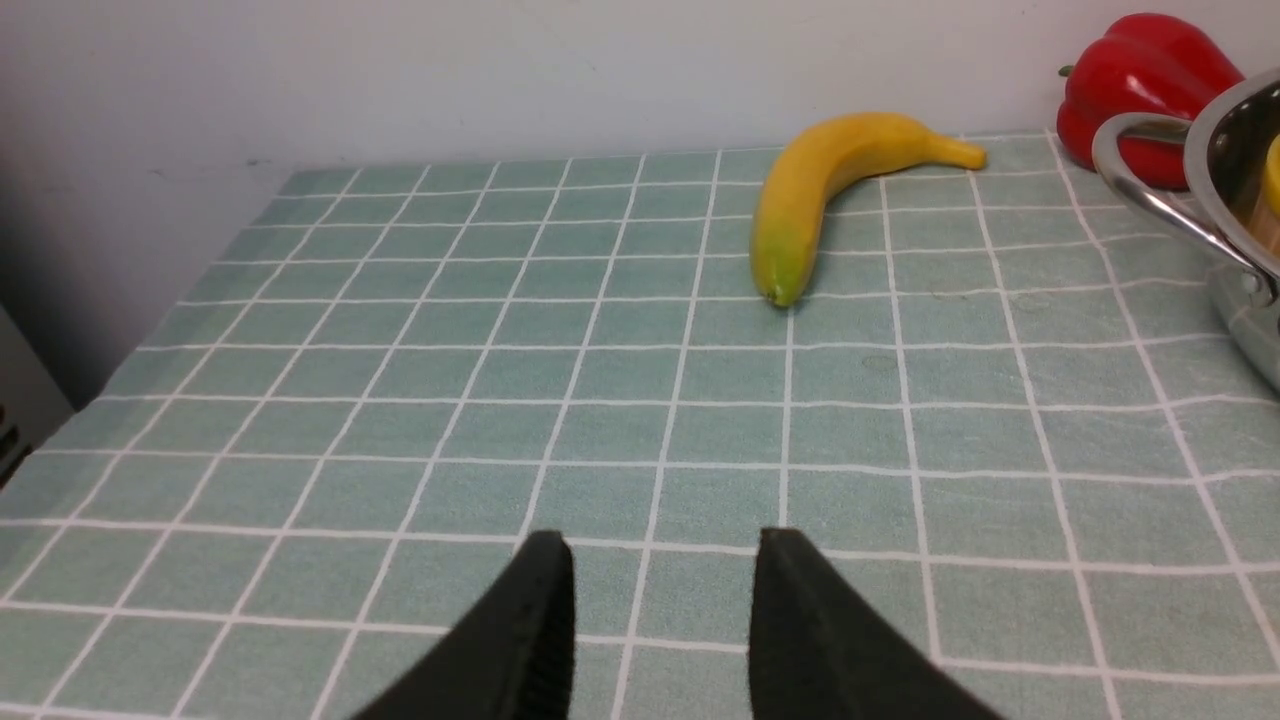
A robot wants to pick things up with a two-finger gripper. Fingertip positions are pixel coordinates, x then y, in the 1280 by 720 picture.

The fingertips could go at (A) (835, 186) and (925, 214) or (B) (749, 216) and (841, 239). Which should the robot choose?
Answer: B

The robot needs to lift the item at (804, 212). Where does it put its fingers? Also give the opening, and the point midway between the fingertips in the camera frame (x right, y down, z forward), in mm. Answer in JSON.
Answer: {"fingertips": [[733, 198], [864, 253]], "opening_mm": 87, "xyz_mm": [77, -74, 455]}

